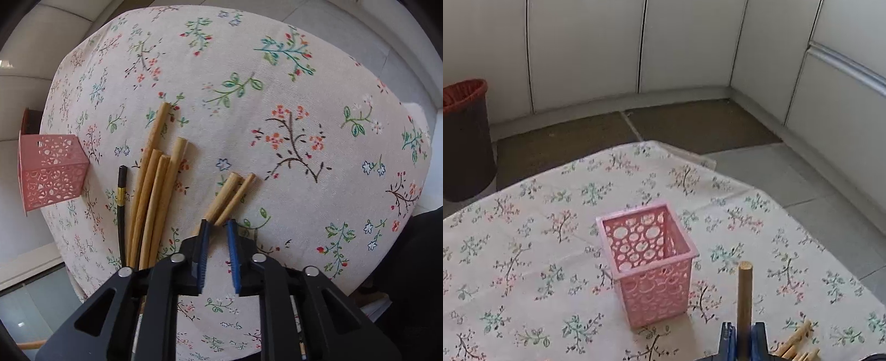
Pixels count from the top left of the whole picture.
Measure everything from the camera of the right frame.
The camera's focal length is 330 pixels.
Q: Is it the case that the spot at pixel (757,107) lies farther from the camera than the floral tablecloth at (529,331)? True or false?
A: true
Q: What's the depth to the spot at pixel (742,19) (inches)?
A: 48.4 in from the camera.
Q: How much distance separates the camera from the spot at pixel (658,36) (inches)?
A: 46.2 in or so.
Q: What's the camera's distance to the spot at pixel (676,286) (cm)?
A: I'd say 31.2 cm.
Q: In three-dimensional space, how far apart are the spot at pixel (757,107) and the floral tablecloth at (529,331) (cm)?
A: 119.5 cm or so.
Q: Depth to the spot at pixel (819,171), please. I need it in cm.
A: 105.0 cm, roughly.
